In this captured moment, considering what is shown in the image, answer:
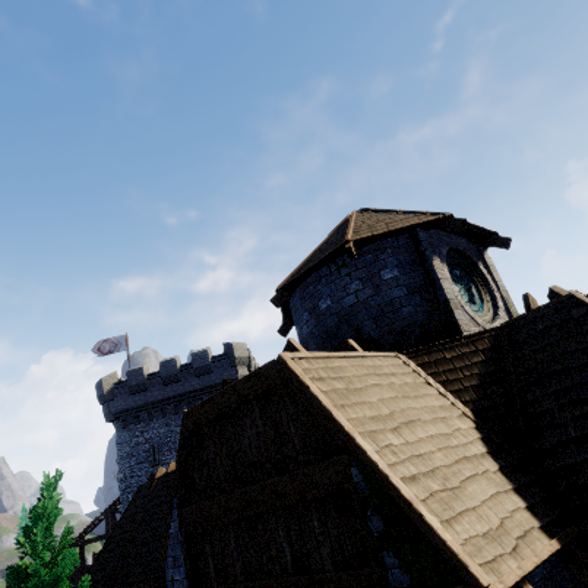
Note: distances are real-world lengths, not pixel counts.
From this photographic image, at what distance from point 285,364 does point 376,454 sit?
1847 mm

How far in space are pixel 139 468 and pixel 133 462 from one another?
628 mm

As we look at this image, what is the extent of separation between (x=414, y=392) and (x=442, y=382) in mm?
1008

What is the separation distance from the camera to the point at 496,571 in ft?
16.7

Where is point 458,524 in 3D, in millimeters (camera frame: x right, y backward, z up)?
(1857, -5500, -2596)

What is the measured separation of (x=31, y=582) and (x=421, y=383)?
42.6 feet

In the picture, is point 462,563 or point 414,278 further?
point 414,278

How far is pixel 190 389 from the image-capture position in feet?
117

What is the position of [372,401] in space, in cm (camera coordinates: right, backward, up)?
(118, -720, -162)

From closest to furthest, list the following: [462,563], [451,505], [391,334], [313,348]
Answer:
1. [462,563]
2. [451,505]
3. [391,334]
4. [313,348]

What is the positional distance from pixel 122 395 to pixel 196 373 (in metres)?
5.91

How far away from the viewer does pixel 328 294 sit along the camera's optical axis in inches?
436

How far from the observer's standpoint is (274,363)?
287 inches

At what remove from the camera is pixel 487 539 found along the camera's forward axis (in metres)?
5.49

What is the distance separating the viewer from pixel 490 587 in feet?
15.6

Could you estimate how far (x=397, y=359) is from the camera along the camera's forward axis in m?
9.06

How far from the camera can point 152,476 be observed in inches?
781

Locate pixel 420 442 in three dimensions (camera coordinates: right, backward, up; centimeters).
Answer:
(177, -671, -207)

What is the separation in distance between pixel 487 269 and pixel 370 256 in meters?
3.78

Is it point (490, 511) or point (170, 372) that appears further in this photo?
point (170, 372)

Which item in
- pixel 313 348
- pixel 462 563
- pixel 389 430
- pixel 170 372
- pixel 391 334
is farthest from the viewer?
pixel 170 372

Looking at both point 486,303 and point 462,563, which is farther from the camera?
point 486,303

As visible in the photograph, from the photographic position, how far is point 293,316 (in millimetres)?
12619
